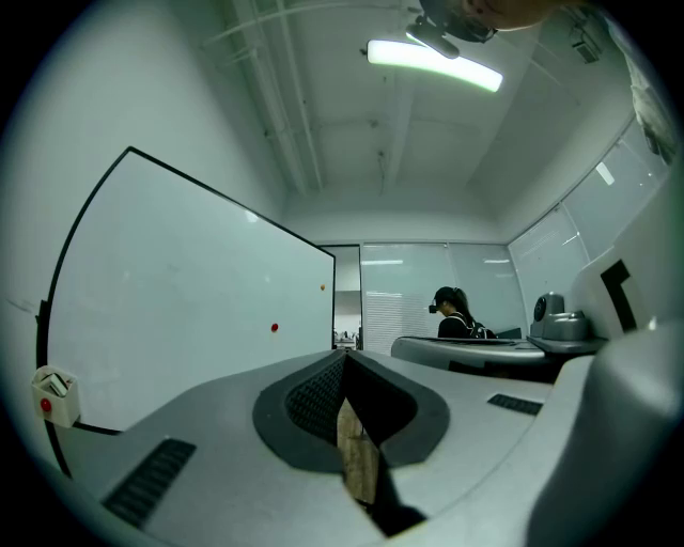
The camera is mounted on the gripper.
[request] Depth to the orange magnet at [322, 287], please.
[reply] 92.8 cm
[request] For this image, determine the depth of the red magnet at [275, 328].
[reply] 62.9 cm
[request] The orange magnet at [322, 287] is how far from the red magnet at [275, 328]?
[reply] 37.1 cm
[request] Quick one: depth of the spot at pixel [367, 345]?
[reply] 184.0 cm
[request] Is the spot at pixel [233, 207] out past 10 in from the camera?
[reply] Yes
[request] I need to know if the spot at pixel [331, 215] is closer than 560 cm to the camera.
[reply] Yes
